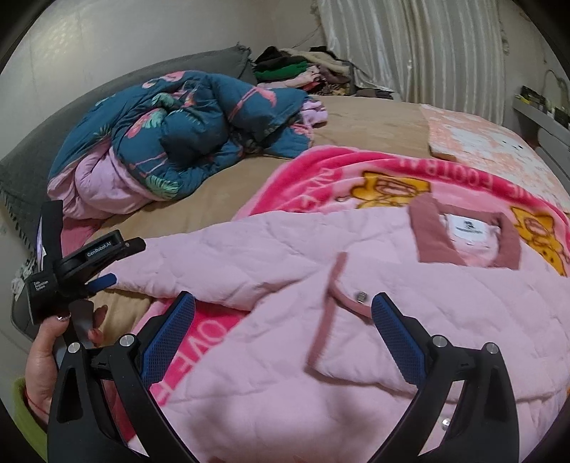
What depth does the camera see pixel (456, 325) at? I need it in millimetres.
~159 millimetres
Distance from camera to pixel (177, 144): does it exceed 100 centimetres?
nope
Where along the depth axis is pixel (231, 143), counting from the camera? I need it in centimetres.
~68.9 centimetres
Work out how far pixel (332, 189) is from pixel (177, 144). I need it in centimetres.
~49.5 centimetres
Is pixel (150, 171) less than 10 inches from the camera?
nope
